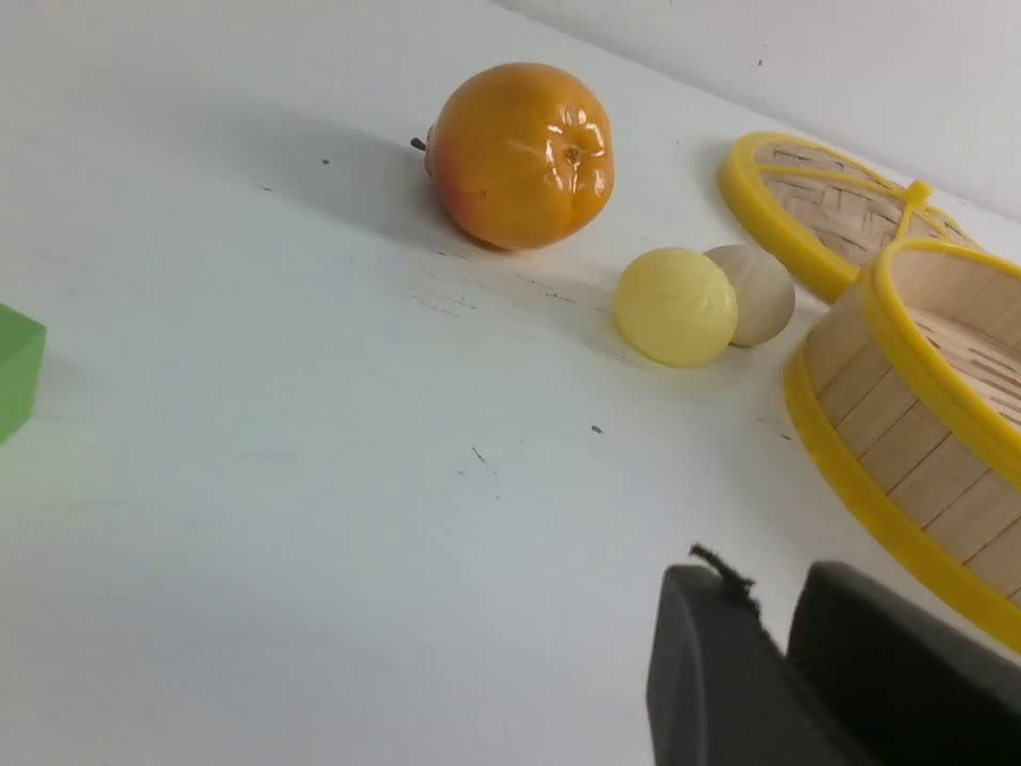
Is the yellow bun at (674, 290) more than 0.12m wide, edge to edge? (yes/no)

no

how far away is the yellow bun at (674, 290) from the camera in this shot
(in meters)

0.398

